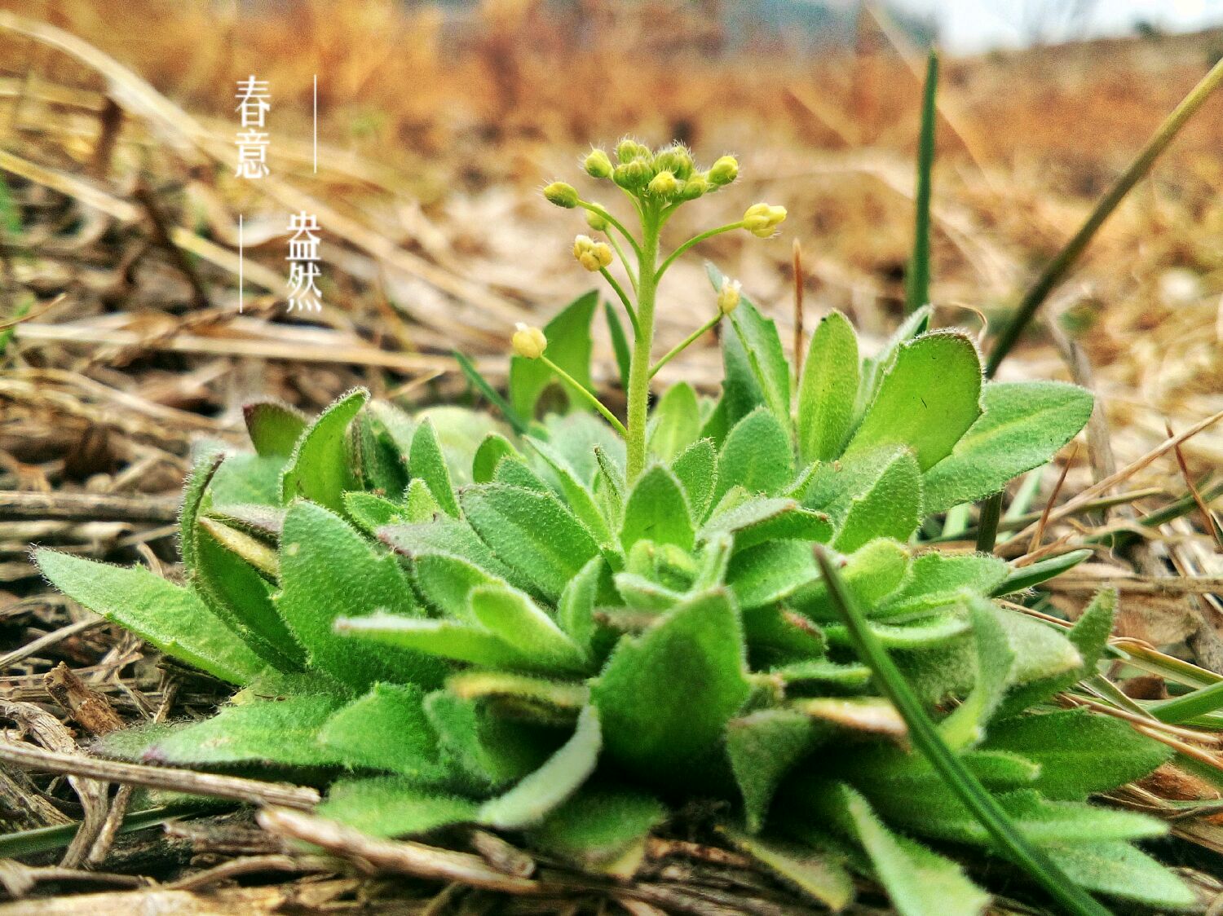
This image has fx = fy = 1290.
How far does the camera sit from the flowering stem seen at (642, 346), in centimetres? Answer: 8.7 cm
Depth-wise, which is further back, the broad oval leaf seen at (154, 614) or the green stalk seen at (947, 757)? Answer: The broad oval leaf
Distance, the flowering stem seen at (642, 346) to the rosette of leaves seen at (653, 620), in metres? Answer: 0.020 m
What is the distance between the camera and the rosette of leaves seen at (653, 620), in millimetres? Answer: 77 mm
